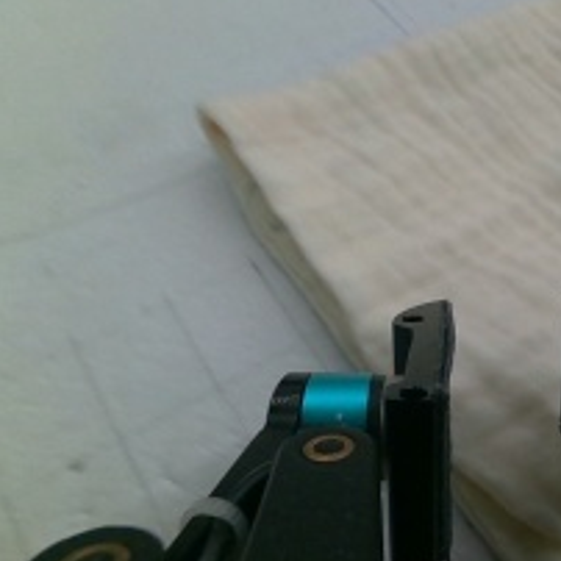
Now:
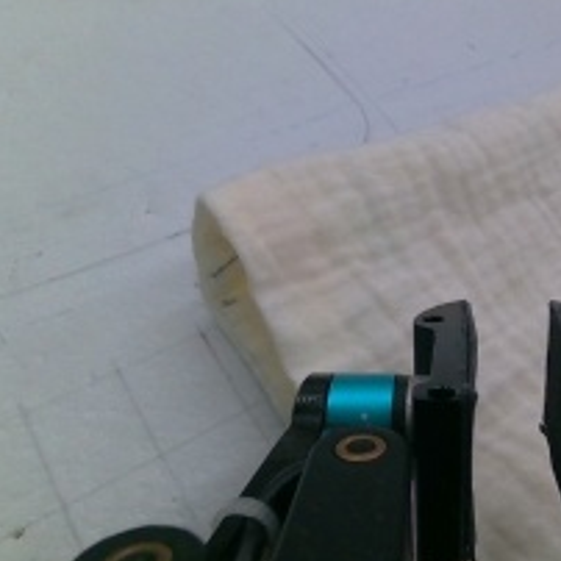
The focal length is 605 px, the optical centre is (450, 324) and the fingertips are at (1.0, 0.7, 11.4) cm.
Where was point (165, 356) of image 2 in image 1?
[216, 287]
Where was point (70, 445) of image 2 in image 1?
[125, 378]
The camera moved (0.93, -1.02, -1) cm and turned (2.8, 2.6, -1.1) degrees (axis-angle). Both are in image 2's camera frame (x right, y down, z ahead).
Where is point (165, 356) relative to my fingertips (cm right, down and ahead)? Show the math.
In image 1: (216, 287)
Lens distortion: small
Corrected for the turn = (216, 287) rotated by (-2.8, -2.6, 1.1) degrees = (185, 311)
Disparity in y = 311 - 356 = -45 px
Pixels from centre = 311 - 324 = -13 px
Depth = (focal length · move down - pixels from centre · move ahead) / disparity = (605 · (-1.02) - (-13) · (-1)) / (-45) = (-617.1 - 13) / (-45) = -630.1 / (-45) = 14.0 cm
Right of the camera = (x - centre x) · depth / focal length = (165 - 450) · 14.0 / 605 = -6.6 cm
Down from the camera = (y - centre y) · depth / focal length = (356 - 324) · 14.0 / 605 = 0.7 cm
Offset = (right, down, depth) - fingertips = (-6.6, 0.7, 14.0) - (1.0, 0.7, 11.4) = (-7.6, 0.0, 2.6) cm
Would the fingertips close on that exact spot? no
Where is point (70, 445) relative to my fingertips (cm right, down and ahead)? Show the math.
In image 1: (125, 378)
Lens distortion: small
Corrected for the turn = (125, 378) rotated by (-2.8, -2.6, 1.1) degrees = (86, 403)
Disparity in y = 403 - 445 = -42 px
Pixels from centre = 403 - 324 = 79 px
Depth = (focal length · move down - pixels from centre · move ahead) / disparity = (605 · (-1.02) - 79 · (-1)) / (-42) = (-617.1 - (-79)) / (-42) = -538.1 / (-42) = 12.8 cm
Right of the camera = (x - centre x) · depth / focal length = (70 - 450) · 12.8 / 605 = -8.0 cm
Down from the camera = (y - centre y) · depth / focal length = (445 - 324) · 12.8 / 605 = 2.6 cm
Offset = (right, down, depth) - fingertips = (-8.0, 2.6, 12.8) - (1.0, 0.7, 11.4) = (-9.0, 1.9, 1.4) cm
Would the fingertips close on that exact spot? no
